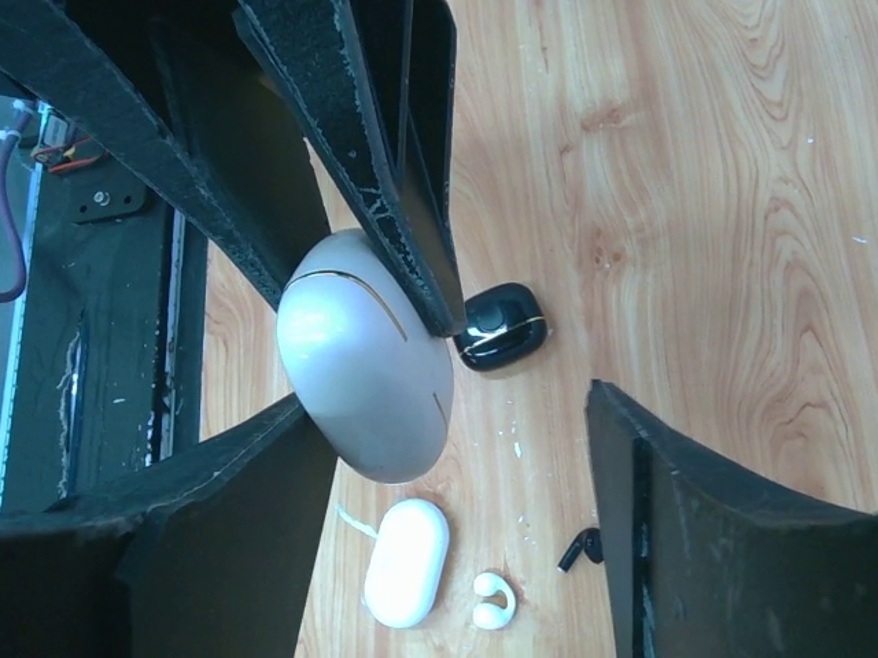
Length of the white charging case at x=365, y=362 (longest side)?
about 2 in
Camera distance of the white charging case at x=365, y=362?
about 4 in
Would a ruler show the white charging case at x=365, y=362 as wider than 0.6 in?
yes
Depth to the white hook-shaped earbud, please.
about 12 in
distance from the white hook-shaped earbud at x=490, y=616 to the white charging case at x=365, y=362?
about 10 in
